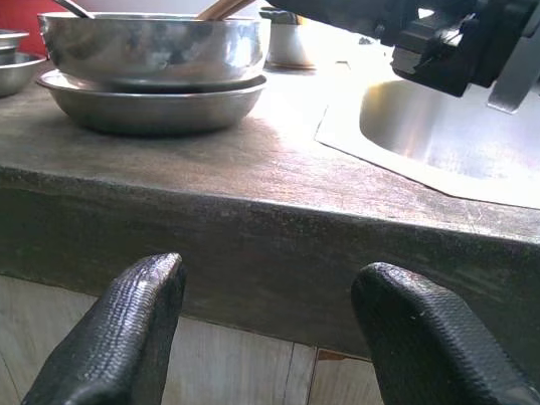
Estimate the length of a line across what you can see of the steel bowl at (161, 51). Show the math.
Real span ≈ 14.2 cm
Edges: (48, 51), (266, 51)
Apparent span = 266 − 48 = 218 px
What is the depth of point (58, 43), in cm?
24.8
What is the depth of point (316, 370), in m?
0.25
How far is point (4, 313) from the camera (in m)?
0.32
